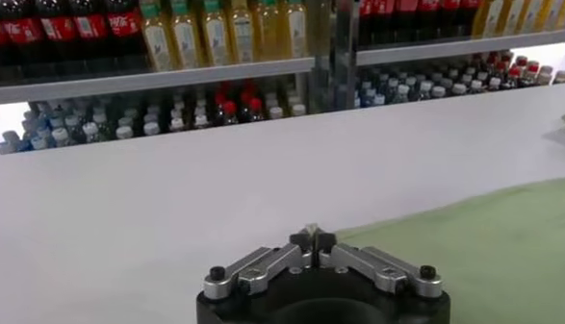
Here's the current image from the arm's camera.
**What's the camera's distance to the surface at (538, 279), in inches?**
I'd say 7.6 inches.

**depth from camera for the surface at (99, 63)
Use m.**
It's about 0.806 metres away.

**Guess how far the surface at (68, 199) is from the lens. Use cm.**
Looks like 28.5 centimetres.

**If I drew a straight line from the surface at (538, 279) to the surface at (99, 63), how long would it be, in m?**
Roughly 0.928 metres in a straight line.

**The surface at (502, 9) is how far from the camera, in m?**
Depth: 0.953 metres.

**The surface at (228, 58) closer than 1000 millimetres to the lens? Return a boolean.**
True

